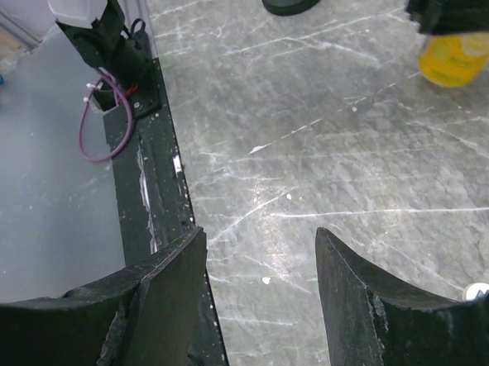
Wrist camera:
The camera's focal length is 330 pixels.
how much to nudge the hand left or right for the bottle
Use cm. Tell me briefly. Close to 19.1 cm to the right.
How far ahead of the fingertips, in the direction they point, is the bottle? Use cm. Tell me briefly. About 24.4 cm along the axis.
